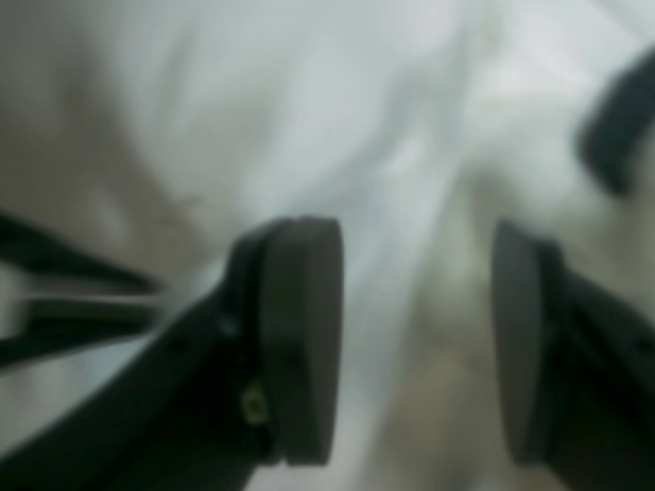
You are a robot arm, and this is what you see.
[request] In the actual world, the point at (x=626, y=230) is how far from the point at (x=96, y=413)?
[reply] 16.6 cm
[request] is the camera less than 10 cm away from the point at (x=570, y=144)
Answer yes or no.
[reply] no
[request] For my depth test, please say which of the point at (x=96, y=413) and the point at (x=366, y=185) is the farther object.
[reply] the point at (x=366, y=185)
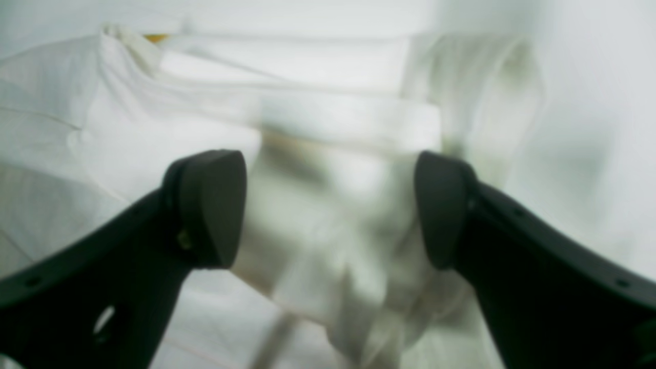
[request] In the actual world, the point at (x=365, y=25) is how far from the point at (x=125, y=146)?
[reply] 13.1 cm
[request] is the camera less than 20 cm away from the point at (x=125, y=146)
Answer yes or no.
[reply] yes
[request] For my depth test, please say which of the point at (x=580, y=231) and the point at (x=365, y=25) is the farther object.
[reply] the point at (x=365, y=25)
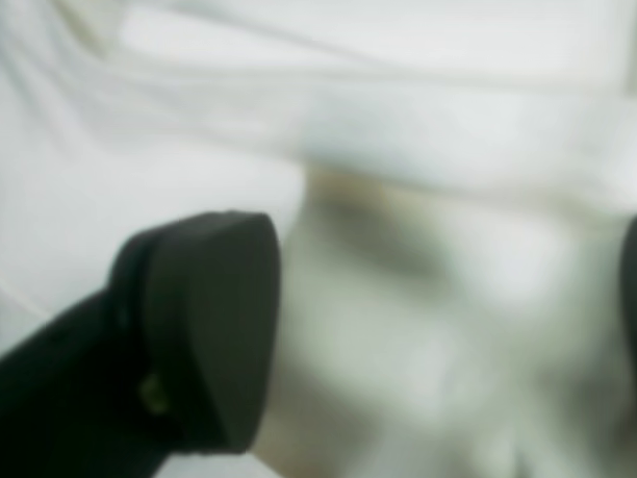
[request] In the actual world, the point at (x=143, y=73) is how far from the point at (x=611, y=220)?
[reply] 10.4 cm
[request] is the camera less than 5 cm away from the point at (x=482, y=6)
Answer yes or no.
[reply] no
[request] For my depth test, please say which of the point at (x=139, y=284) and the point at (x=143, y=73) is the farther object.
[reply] the point at (x=143, y=73)
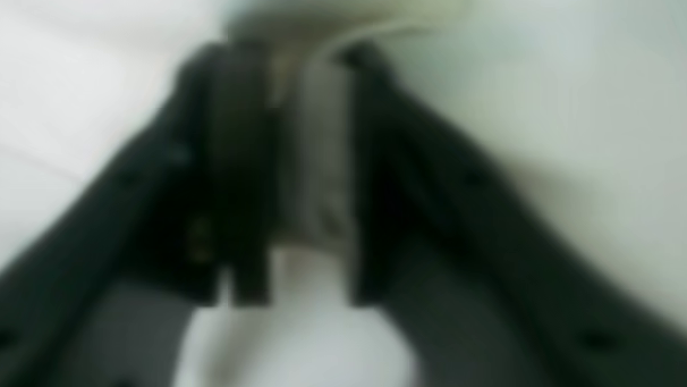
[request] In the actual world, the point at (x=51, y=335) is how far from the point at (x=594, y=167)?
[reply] 8.3 cm
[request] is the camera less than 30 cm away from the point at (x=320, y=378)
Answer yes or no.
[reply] yes
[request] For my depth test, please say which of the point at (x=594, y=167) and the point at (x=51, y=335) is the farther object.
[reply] the point at (x=594, y=167)
